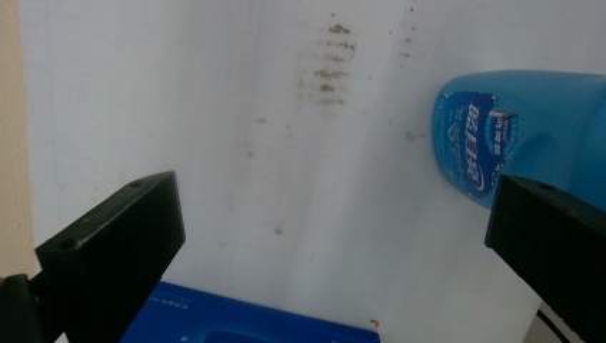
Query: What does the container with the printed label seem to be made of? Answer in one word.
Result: Plastic
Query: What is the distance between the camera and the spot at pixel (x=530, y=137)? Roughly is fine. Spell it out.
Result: thirteen centimetres
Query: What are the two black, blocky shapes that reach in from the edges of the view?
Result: They look like the fingers of the gripper that the camera is mounted on.
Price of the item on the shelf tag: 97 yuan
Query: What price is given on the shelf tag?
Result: 97 yuan
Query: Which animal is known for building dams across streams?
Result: Beavers are known for building dams across streams.
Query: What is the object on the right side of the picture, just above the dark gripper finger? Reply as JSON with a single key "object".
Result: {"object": "bottle"}
